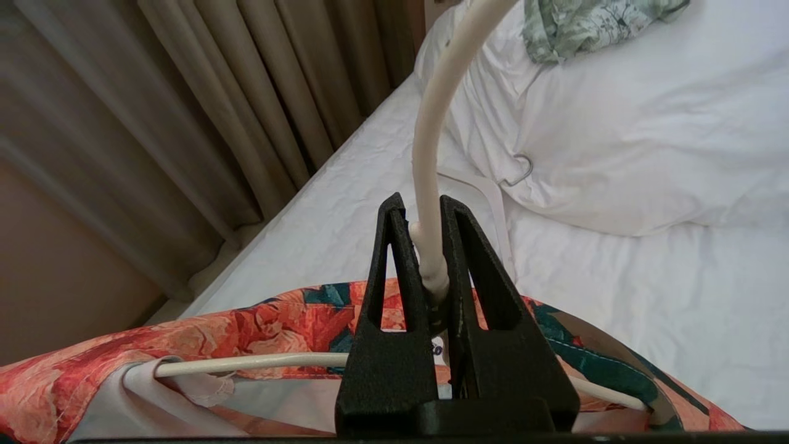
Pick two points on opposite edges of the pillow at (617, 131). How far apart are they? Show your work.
True size ≈ 39.5 cm
Endpoints: (617, 45), (617, 234)
Size in the image = 234 − 45 = 189 px
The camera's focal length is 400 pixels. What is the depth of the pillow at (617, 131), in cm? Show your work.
Distance from the camera = focal length × true size / size in the image = 400 × 39.5 / 189 = 83.6 cm
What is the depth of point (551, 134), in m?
0.878
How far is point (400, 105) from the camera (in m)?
1.285
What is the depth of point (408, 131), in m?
1.223
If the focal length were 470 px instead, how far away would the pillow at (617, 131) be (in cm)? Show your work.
Distance from the camera = focal length × true size / size in the image = 470 × 39.5 / 189 = 98.2 cm
